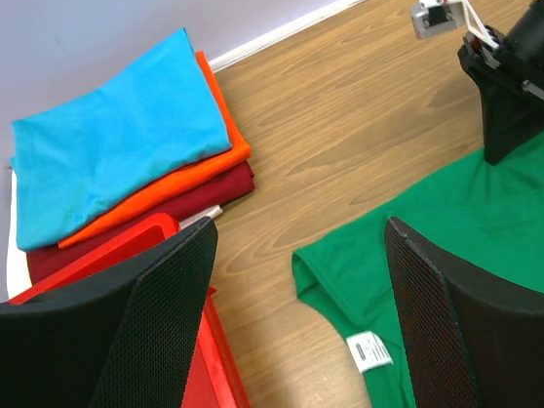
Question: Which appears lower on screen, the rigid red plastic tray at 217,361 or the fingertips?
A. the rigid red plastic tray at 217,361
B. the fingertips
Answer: A

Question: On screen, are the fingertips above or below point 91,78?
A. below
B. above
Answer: A

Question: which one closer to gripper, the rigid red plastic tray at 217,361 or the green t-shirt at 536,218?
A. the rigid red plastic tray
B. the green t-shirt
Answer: A

